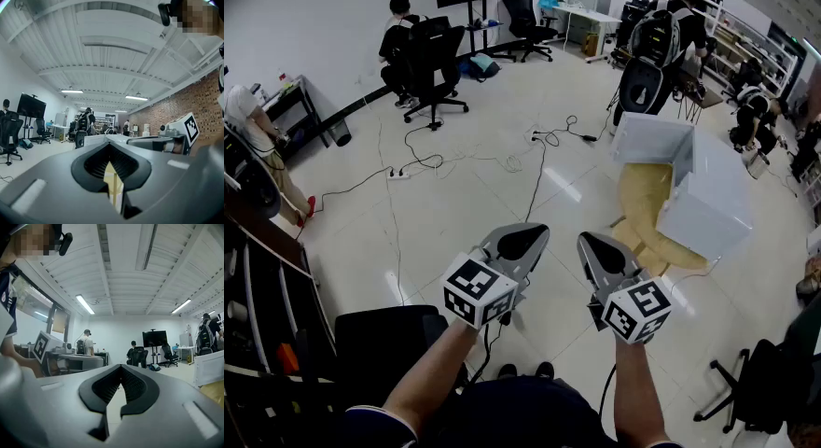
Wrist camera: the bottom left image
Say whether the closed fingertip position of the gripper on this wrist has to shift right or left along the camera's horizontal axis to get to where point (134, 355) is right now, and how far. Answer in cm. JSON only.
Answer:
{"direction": "right", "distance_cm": 63.7}

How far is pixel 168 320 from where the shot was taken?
2958 millimetres

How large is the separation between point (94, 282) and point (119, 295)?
1.035m

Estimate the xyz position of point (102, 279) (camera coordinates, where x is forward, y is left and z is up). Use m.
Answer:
(1.591, 0.341, 1.628)

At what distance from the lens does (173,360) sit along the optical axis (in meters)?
2.351

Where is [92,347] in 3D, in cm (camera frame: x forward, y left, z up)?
(171.8, 52.2, -30.1)

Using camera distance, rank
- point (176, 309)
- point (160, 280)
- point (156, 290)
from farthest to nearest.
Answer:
point (176, 309) → point (156, 290) → point (160, 280)

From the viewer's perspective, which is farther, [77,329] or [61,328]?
[77,329]

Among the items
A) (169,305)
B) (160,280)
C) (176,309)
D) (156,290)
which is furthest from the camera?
(169,305)

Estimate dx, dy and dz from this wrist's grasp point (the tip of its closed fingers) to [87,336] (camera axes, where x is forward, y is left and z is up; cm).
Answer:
(173.1, 71.7, 4.2)

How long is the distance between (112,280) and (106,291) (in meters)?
0.384

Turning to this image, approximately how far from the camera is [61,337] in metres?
2.496

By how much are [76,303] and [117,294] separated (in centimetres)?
187.0

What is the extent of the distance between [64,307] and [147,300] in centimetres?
356.6

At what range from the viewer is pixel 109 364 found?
3.107 metres

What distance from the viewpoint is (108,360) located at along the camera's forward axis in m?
3.132

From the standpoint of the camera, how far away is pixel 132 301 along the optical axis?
2587 millimetres

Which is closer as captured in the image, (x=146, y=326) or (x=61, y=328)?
(x=61, y=328)

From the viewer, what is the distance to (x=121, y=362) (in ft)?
9.951

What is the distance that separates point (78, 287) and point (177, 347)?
202.13 inches

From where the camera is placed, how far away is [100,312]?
11.577 ft

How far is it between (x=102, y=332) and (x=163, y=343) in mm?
3025

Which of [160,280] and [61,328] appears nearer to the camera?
[160,280]

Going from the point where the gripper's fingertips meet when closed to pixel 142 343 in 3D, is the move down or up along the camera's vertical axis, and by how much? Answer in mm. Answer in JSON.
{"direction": "down", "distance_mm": 357}

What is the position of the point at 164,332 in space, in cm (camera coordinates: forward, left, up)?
(257.3, -248.5, 16.8)

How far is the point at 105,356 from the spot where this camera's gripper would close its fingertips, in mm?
2823

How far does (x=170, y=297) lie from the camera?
73.63 inches
